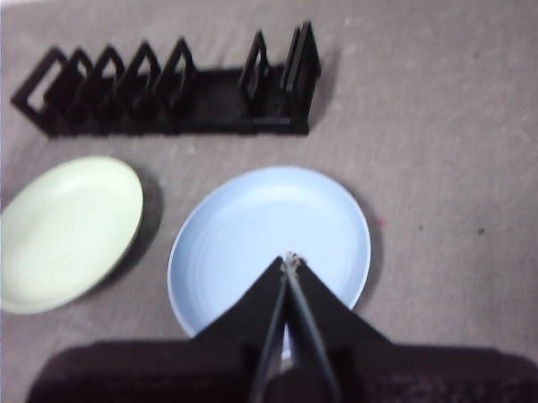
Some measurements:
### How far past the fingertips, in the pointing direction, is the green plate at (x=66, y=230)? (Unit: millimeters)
321

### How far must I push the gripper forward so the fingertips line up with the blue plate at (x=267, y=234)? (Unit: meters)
0.262

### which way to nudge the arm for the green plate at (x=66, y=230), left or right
left

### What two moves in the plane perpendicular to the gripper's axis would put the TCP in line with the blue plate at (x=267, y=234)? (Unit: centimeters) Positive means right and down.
-2.5, 12.6

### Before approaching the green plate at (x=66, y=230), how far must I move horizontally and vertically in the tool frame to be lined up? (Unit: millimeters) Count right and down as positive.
-271, 152

